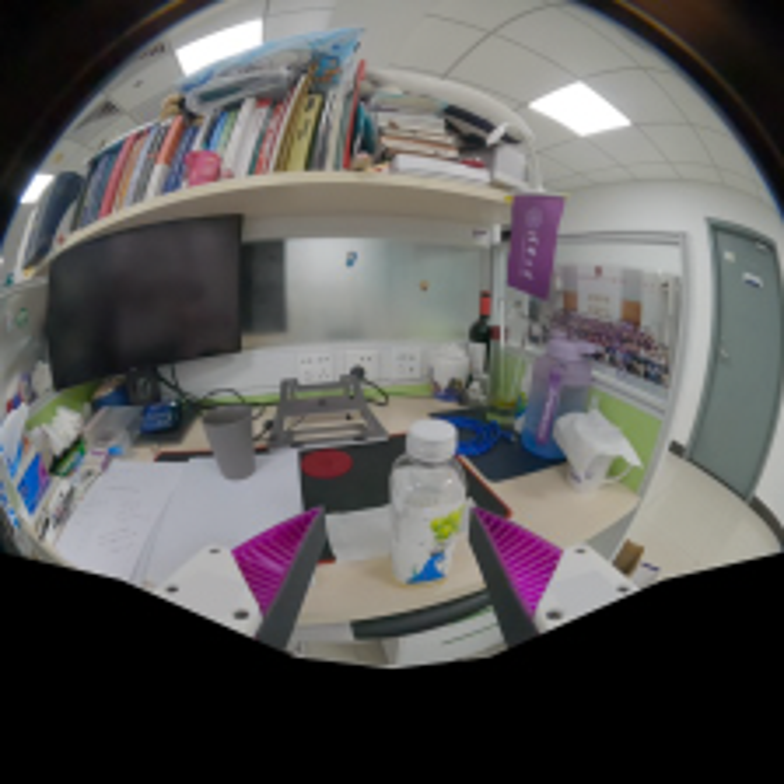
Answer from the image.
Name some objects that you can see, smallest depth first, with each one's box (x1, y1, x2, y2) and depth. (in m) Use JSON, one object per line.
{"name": "white paper sheet", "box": [140, 448, 304, 584], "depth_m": 0.348}
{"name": "white paper sheet", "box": [326, 504, 392, 560], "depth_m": 0.351}
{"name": "gray cup", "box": [203, 406, 256, 480], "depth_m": 0.381}
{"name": "purple pennant flag", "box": [508, 196, 564, 301], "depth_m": 0.464}
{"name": "black desk mat", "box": [430, 410, 564, 483], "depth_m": 0.509}
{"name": "dark wine bottle", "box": [469, 290, 490, 378], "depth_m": 0.758}

